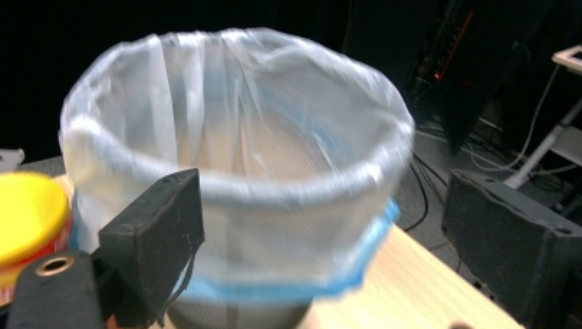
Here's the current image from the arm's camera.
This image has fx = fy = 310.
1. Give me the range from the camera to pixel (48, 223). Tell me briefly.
Somewhere near 19.4 centimetres.
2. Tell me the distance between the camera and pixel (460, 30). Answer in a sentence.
It's about 179.8 centimetres away.
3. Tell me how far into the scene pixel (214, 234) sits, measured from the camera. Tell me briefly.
Depth: 17.6 centimetres.
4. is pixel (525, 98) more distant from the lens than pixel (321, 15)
Yes
